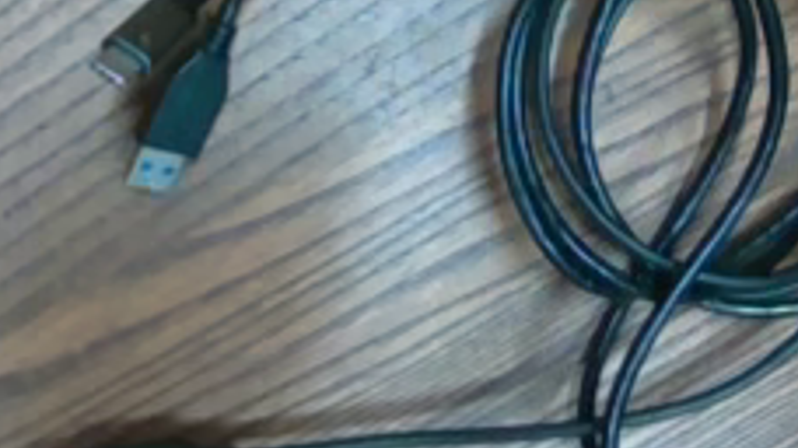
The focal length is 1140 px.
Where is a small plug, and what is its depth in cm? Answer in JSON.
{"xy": [148, 36], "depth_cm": 28.9}
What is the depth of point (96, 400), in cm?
28.5
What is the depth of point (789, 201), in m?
0.320
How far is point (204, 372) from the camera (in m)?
0.290
